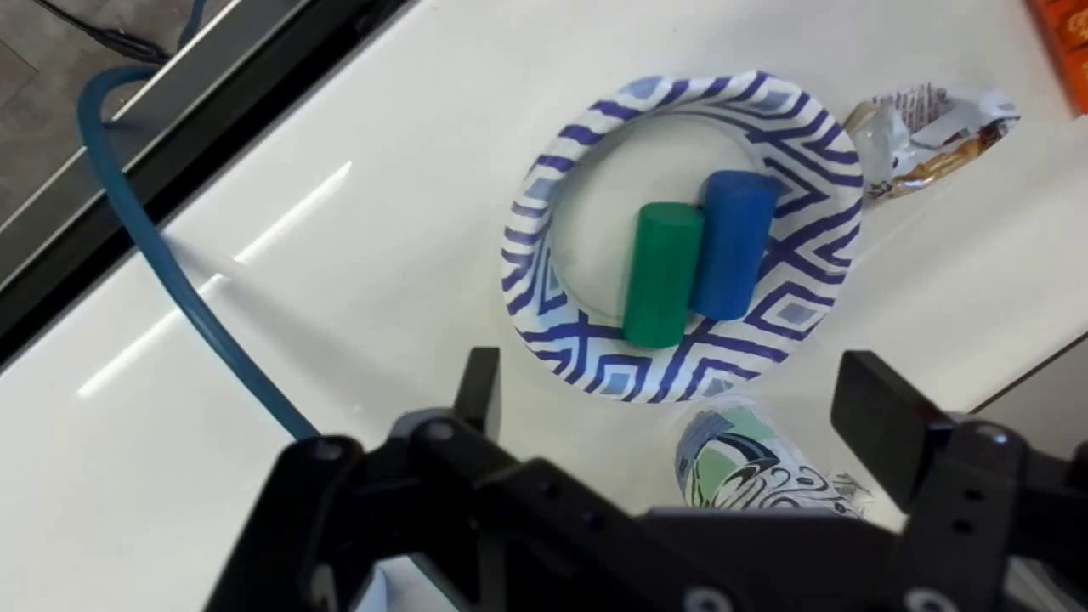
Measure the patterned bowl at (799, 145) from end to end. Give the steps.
Actual size: about 14.9 cm
Edge pixels: (503, 247), (858, 229)
Apparent size = sqrt((858 - 503)^2 + (247 - 229)^2) = 355 px
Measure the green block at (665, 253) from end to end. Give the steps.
Actual size: about 6.7 cm
Edge pixels: (651, 348), (673, 202)
Apparent size = sqrt((673 - 651)^2 + (348 - 202)^2) = 148 px
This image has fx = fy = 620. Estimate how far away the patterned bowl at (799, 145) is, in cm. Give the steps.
Depth = focal length * actual size / apparent size = 620 * 14.9 / 355 = 26.0 cm
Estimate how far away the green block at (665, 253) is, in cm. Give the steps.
Depth = focal length * actual size / apparent size = 620 * 6.7 / 148 = 28.1 cm
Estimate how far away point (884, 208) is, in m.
0.300
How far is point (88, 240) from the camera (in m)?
0.299
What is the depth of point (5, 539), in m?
0.312
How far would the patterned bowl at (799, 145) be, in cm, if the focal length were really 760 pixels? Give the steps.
Depth = focal length * actual size / apparent size = 760 * 14.9 / 355 = 31.9 cm
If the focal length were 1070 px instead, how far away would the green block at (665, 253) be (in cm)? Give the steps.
Depth = focal length * actual size / apparent size = 1070 * 6.7 / 148 = 48.4 cm
